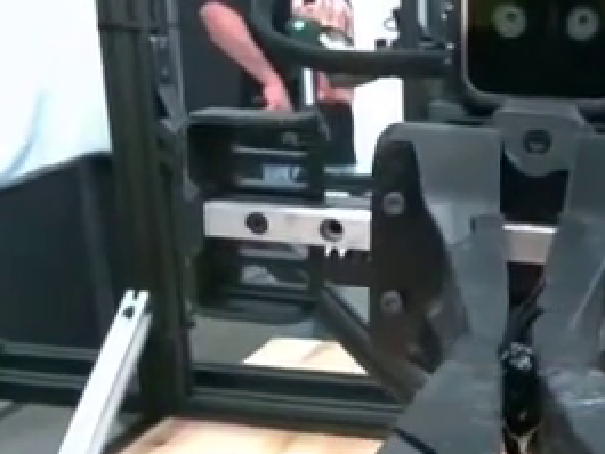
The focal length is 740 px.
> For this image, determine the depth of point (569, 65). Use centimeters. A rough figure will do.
approximately 18 cm
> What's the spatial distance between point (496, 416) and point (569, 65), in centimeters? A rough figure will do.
approximately 13 cm
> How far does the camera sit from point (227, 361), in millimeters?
approximately 673 mm
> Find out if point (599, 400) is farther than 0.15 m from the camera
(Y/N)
N
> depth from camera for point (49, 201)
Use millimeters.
approximately 1903 mm
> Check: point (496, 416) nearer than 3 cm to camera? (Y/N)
N
